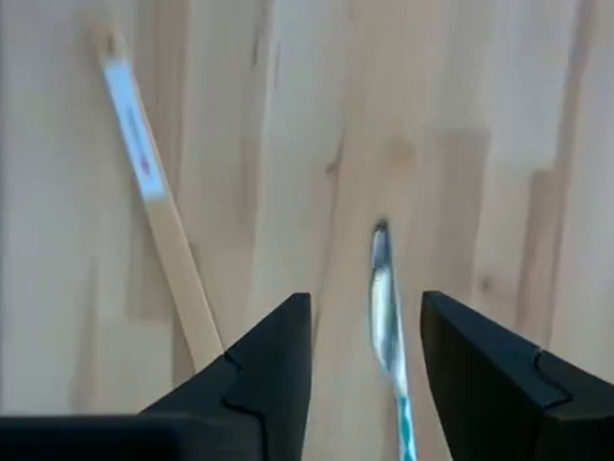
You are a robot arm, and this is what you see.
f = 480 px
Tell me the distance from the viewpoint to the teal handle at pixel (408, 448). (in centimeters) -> 30.2 cm.
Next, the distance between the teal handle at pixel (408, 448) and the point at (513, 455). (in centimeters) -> 26.2 cm.
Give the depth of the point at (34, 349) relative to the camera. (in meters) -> 0.280 m.
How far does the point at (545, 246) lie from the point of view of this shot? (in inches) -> 11.5 in.
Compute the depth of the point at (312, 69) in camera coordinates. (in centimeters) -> 26.9 cm.
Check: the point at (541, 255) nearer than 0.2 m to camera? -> No.
